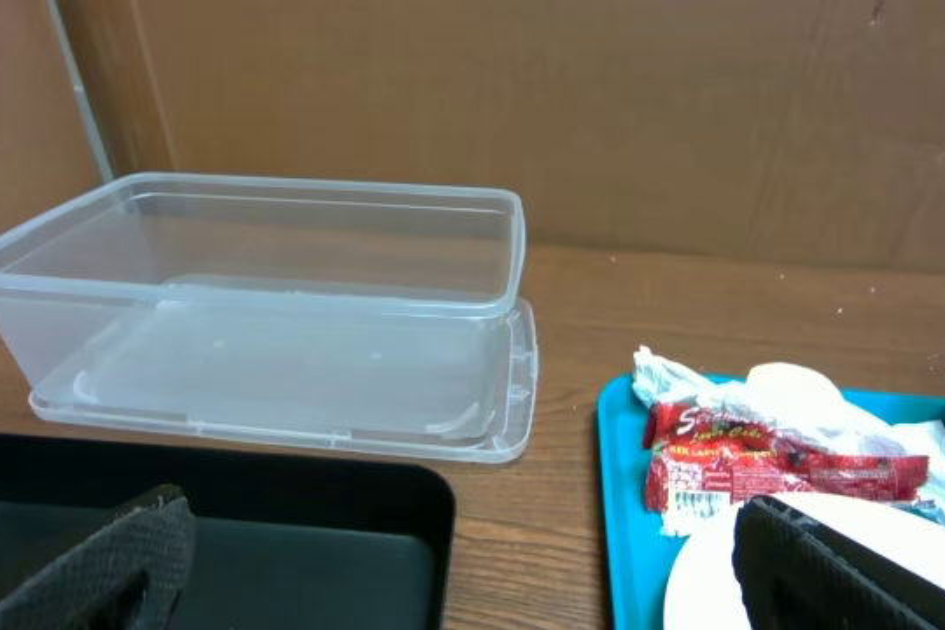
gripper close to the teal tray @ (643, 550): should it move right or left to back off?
left
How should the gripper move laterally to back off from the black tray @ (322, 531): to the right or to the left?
right
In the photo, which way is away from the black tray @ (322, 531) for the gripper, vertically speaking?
up
